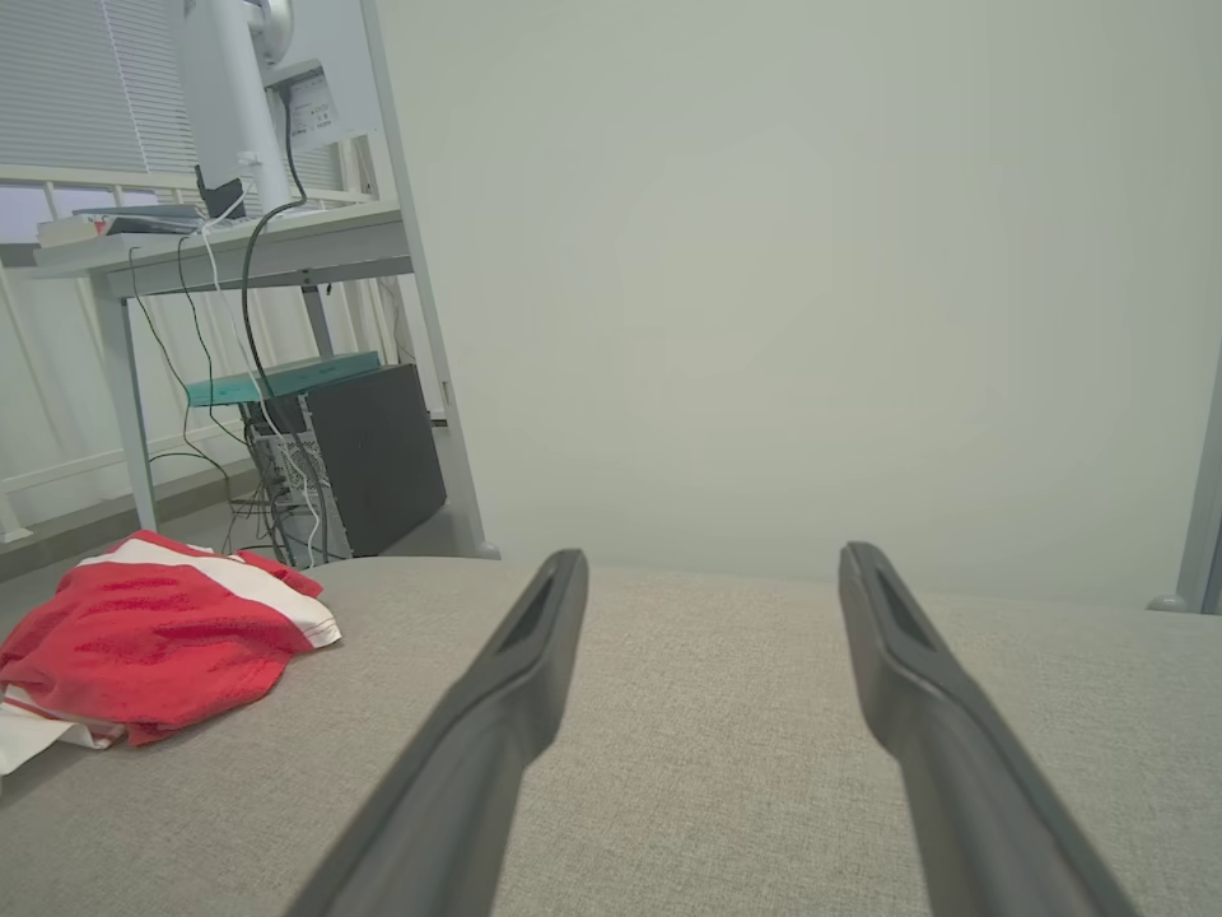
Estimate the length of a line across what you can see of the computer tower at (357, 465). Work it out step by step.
Actual span ~ 49.0 cm
Endpoints: (264, 488), (434, 447)
Span in pixels = sqrt((434 - 264)**2 + (488 - 447)**2) = 175 px
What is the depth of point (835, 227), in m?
0.673
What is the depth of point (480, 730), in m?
0.072
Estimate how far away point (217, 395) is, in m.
1.281
